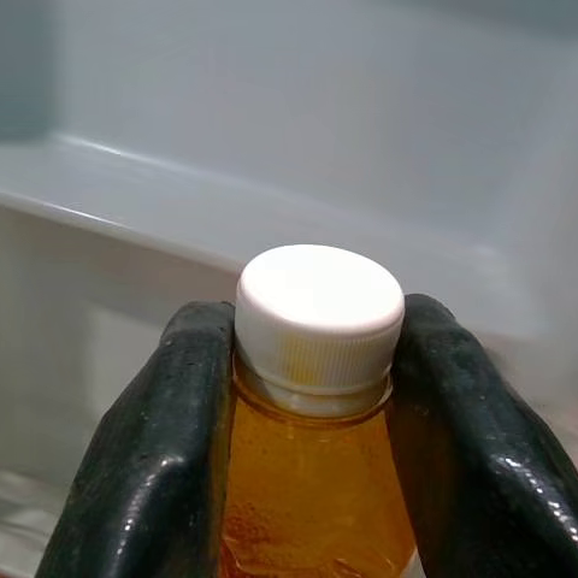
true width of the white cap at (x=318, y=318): 1.0 in
